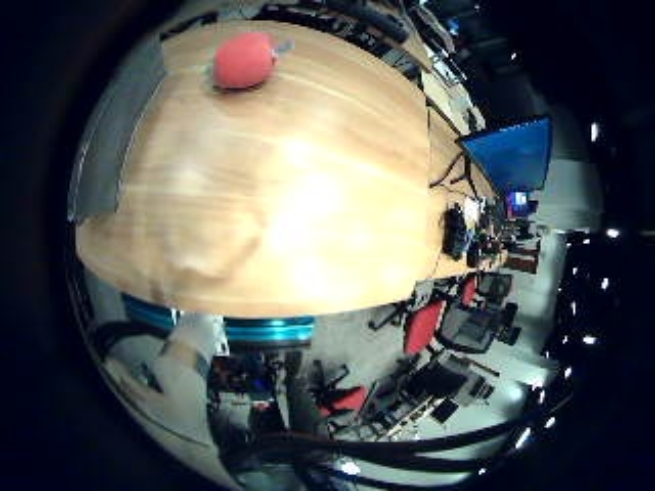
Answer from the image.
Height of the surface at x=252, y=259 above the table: 0.000 m
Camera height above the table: 0.266 m
